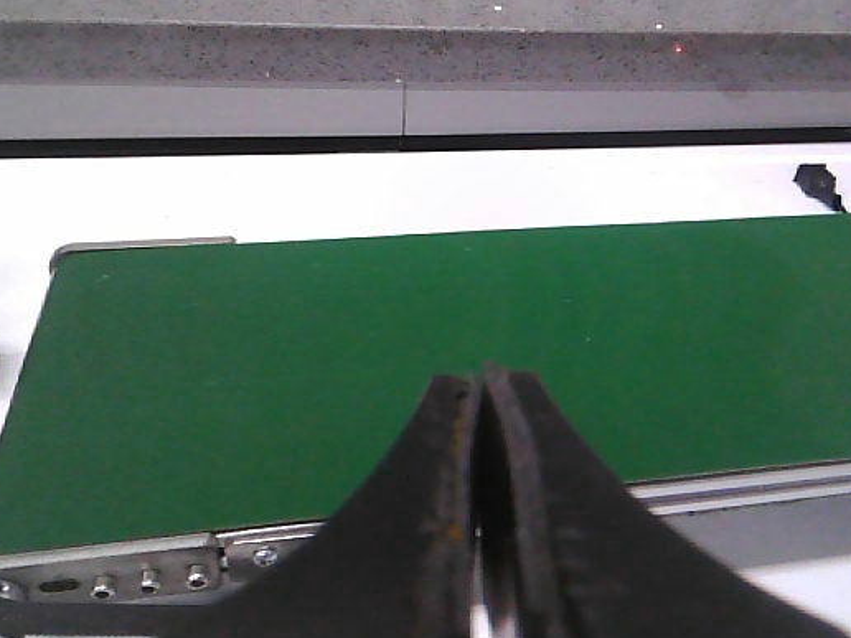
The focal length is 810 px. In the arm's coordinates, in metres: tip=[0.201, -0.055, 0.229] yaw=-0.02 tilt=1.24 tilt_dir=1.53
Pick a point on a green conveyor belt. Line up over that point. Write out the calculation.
Green conveyor belt: at (208, 388)
Where the gripper would land: below the picture
Gap right in the picture ~ -0.090 m
Gap up in the picture ~ 0.142 m
Picture right, in the arm's axes = (cos(yaw), sin(yaw)) = (cos(-0.02), sin(-0.02)) = (1.000, -0.020)
Picture up, in the arm's axes = (-sin(yaw), cos(yaw)) = (0.020, 1.000)
Move = gap right * picture right + gap up * picture up = -0.090 * (1.000, -0.020) + 0.142 * (0.020, 1.000) = (-0.087, 0.144) m
New position = tip + move = (0.201, -0.055) + (-0.087, 0.144) = (0.114, 0.089) m
Length of the move = sqrt((-0.087)**2 + 0.144**2) = 0.168 m
Lined up already (within 0.02 m)? 0.168 >= 0.02, so no
